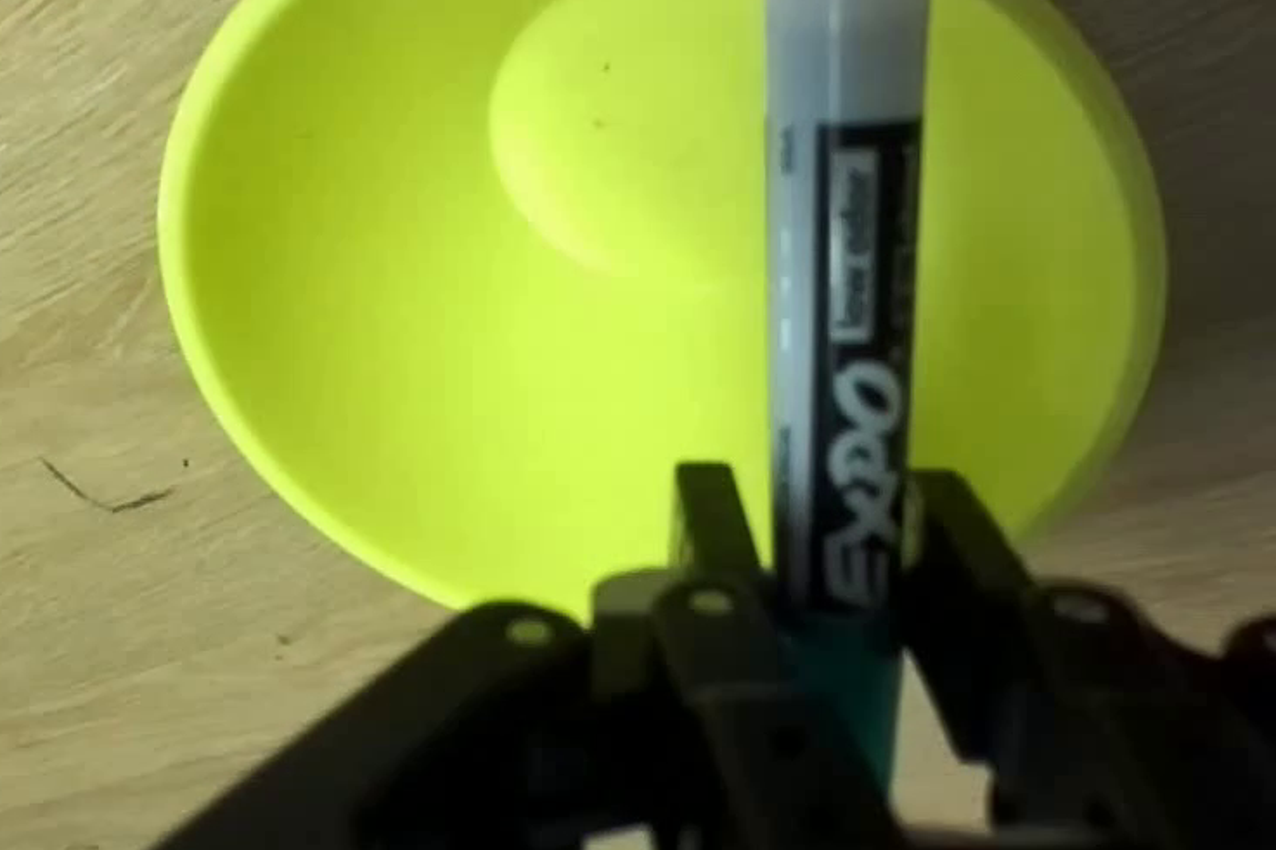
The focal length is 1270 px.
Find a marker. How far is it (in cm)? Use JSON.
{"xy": [849, 258], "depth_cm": 13.8}
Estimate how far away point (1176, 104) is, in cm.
25.4
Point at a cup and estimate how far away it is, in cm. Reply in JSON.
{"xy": [348, 328], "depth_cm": 27.1}
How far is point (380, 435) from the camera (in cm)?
27.5
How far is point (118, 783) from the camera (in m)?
0.485
